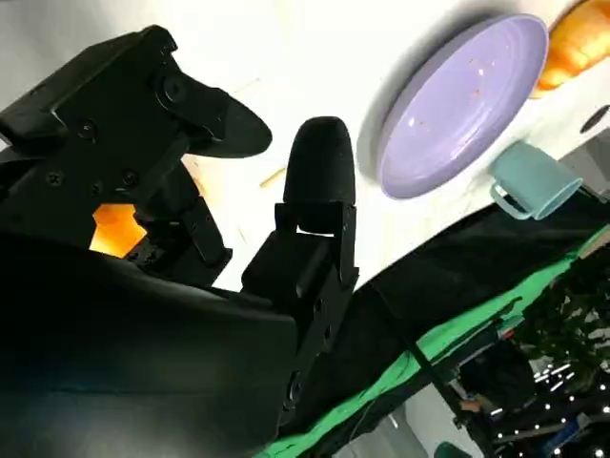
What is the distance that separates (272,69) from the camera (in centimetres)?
23.0

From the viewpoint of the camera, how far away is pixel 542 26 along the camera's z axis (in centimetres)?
30.7

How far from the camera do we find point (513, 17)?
11.10 inches

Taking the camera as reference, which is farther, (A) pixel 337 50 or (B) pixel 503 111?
(B) pixel 503 111

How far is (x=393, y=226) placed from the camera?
20.03 inches

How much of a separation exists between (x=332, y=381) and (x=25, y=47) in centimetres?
83.9

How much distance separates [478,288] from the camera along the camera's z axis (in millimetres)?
959

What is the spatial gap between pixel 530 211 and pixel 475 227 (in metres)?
0.574

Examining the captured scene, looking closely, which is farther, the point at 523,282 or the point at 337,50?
the point at 523,282

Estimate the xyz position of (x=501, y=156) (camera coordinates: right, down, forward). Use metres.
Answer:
(0.283, -0.111, 0.536)

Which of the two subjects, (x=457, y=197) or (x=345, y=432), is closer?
(x=457, y=197)

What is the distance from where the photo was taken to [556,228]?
1.028m

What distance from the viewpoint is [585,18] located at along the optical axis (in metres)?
0.349

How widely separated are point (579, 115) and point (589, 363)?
3.878 metres

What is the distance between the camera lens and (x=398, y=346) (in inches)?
34.83

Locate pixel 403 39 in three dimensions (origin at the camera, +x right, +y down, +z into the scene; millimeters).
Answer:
(71, -141, 270)

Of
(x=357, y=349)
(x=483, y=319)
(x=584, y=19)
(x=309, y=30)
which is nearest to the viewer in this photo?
(x=309, y=30)

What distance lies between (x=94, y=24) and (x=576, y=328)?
441.1cm

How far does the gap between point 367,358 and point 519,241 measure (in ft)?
1.776

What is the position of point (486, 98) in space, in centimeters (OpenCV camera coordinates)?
(18.9, -14.0, 38.7)

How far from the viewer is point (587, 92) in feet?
1.776

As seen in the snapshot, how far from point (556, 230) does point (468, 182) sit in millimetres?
668

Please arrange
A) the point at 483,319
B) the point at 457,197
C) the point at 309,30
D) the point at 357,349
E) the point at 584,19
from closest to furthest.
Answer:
the point at 309,30 < the point at 584,19 < the point at 457,197 < the point at 357,349 < the point at 483,319
